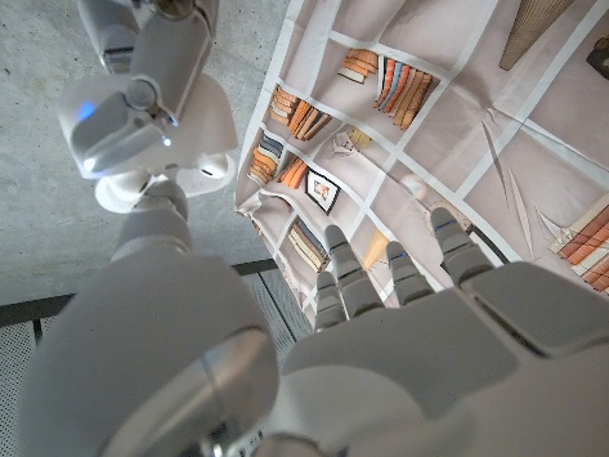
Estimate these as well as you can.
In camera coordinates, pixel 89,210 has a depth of 100.5 cm.
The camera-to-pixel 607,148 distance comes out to 37.1 cm.
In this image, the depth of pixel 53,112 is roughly 78.0 cm.
